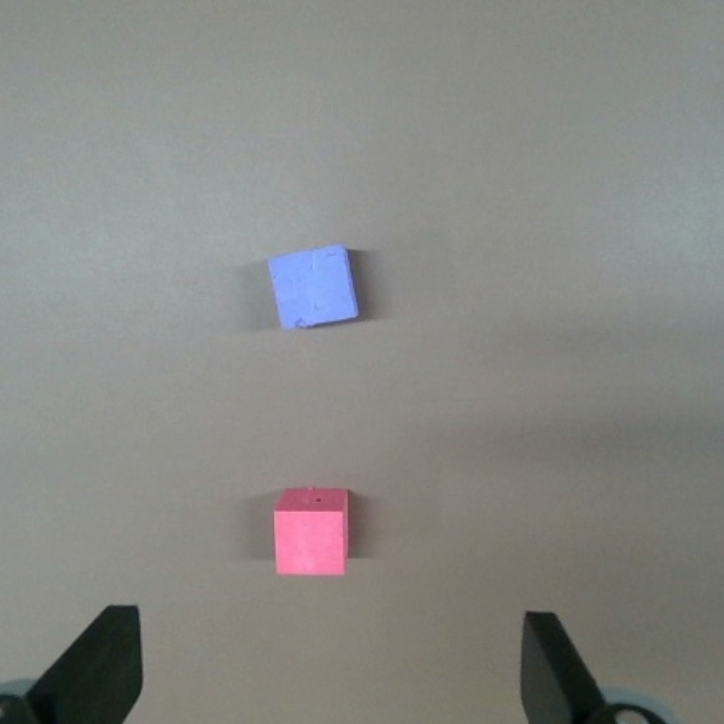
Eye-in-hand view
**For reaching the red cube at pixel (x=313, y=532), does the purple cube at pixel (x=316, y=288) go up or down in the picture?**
down

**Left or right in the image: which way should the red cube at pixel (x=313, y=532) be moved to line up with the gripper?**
right

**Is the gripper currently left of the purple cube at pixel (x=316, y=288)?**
no

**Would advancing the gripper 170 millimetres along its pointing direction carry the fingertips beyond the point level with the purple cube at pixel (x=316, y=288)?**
no

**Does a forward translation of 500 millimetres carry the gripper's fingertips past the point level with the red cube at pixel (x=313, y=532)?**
yes

